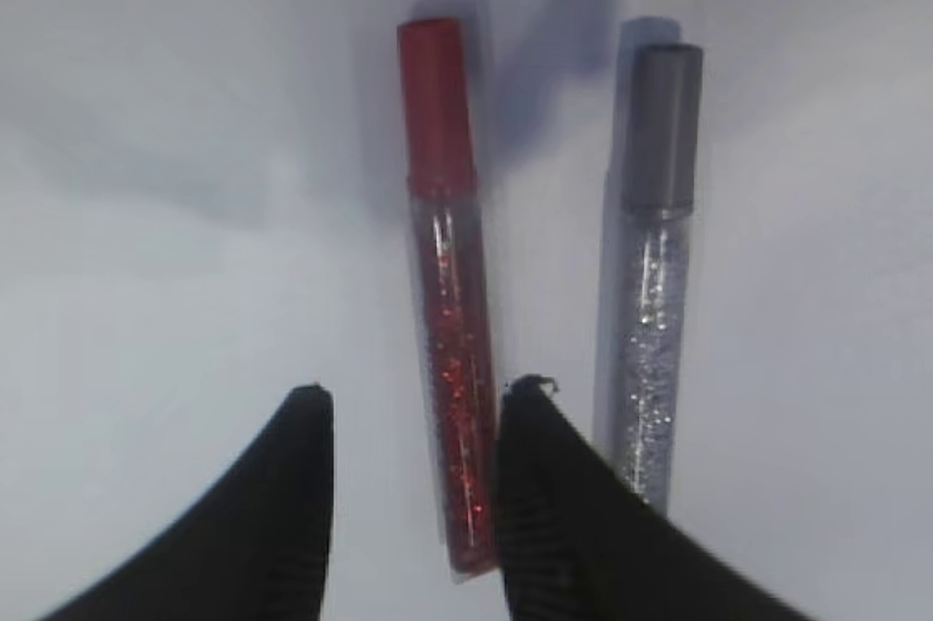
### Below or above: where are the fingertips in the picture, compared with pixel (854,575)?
above

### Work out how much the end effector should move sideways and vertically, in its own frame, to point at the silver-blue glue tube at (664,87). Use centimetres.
right: 4.7, up: 4.2

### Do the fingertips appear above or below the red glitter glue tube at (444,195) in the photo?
below

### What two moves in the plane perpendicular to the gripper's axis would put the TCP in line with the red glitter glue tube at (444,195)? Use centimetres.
right: 0.5, up: 2.1

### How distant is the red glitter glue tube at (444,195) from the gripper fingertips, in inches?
2.2

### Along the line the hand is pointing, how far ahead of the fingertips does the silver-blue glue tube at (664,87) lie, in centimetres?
5.3

